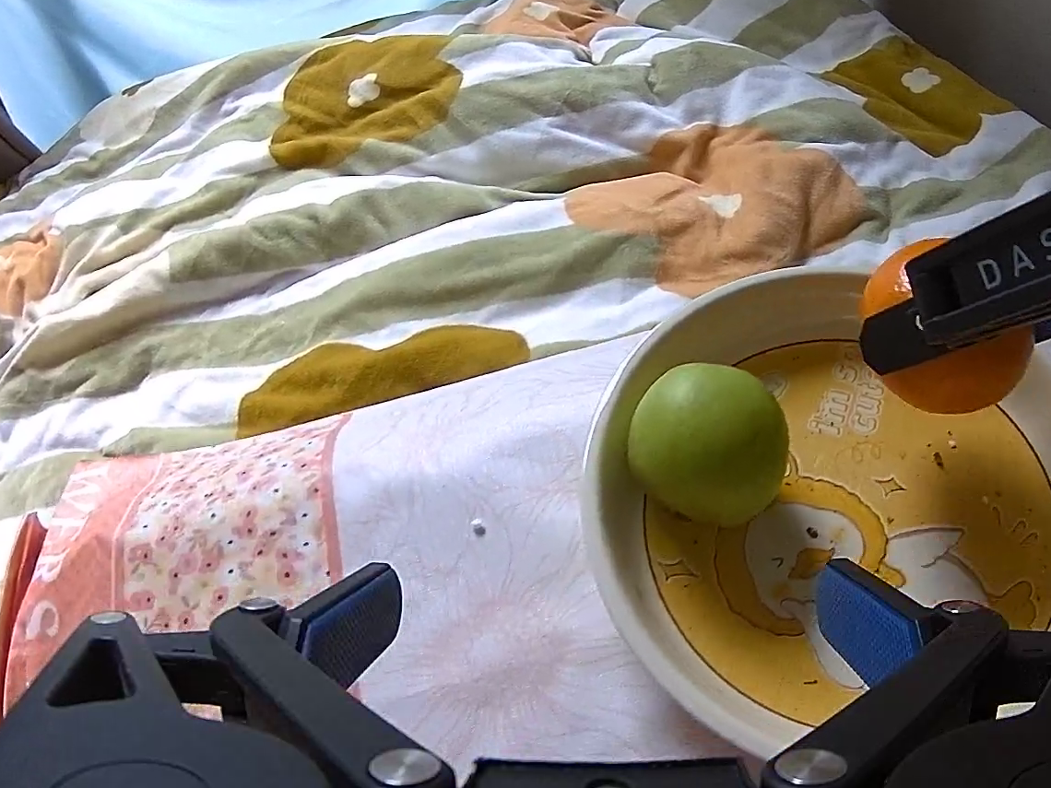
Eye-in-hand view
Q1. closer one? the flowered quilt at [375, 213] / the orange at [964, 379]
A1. the orange

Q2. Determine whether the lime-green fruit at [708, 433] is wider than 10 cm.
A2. no

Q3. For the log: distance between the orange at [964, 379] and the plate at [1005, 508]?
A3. roughly 7.4 cm

